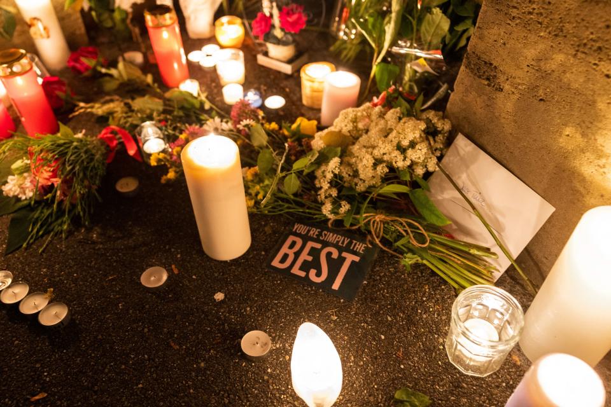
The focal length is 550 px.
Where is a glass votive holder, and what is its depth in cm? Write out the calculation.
Pixel: (483, 329)
Edges: (466, 374), (498, 288)
Apparent span = √((498 − 466)² + (374 − 288)²) = 92 px
Physical span ≈ 9.5 cm
Distance from the camera = focal length × physical span ÷ apparent span = 550 × 9.5 ÷ 92 = 56.8 cm
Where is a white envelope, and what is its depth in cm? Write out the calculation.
Pixel: (488, 200)
Edges: (443, 158), (527, 242)
Apparent span = √((527 − 443)² + (242 − 158)²) = 119 px
Physical span ≈ 13.8 cm
Distance from the camera = focal length × physical span ÷ apparent span = 550 × 13.8 ÷ 119 = 63.8 cm
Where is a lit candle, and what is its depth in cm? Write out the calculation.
Pixel: (217, 195)
Edges: (206, 137), (230, 259)
Apparent span = √((230 − 206)² + (259 − 137)²) = 124 px
Physical span ≈ 13.4 cm
Distance from the camera = focal length × physical span ÷ apparent span = 550 × 13.4 ÷ 124 = 59.4 cm
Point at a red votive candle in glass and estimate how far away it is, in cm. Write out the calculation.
Pixel: (167, 44)
Edges: (156, 5), (177, 86)
Apparent span = √((177 − 156)² + (86 − 5)²) = 84 px
Physical span ≈ 13.7 cm
Distance from the camera = focal length × physical span ÷ apparent span = 550 × 13.7 ÷ 84 = 89.7 cm
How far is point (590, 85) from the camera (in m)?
0.520
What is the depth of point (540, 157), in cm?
58.9
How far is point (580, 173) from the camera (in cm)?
55.5
